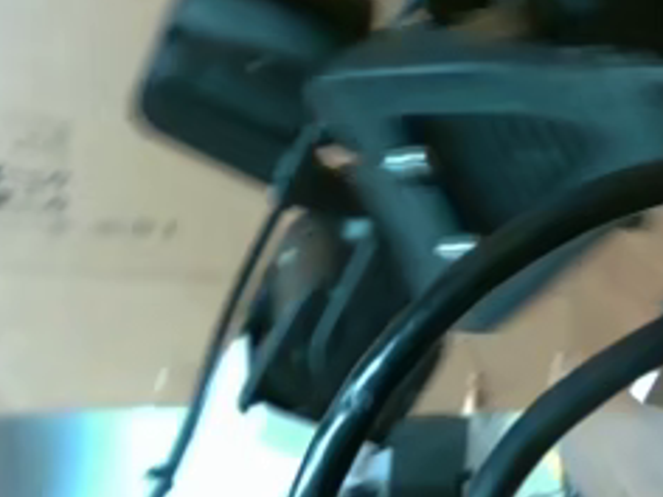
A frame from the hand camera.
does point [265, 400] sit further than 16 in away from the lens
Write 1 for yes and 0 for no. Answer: 0
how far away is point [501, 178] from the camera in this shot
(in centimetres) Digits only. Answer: 17.7
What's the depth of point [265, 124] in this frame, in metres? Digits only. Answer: 0.290
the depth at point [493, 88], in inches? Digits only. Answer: 6.2
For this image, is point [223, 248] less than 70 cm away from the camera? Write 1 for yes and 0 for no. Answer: 0
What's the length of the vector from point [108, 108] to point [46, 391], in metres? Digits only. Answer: 0.294
